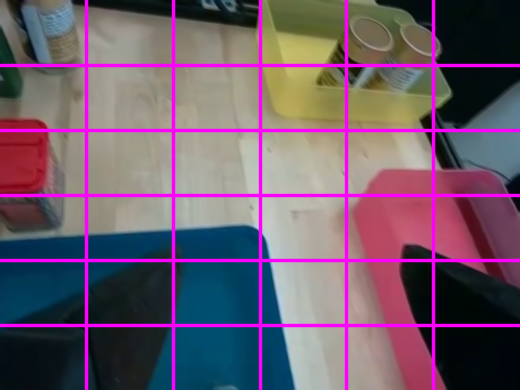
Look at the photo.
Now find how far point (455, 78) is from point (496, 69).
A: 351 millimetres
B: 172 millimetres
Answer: B: 172 millimetres
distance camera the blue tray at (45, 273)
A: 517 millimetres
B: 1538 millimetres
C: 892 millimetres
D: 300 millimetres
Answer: D: 300 millimetres
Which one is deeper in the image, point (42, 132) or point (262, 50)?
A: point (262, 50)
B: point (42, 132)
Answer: A: point (262, 50)
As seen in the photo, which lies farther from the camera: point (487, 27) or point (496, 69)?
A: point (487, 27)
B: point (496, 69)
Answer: B: point (496, 69)
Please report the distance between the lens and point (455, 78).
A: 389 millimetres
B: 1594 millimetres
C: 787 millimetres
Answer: B: 1594 millimetres
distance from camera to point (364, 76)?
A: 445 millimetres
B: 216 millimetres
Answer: A: 445 millimetres
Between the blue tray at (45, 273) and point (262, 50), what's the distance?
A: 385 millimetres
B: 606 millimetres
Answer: A: 385 millimetres
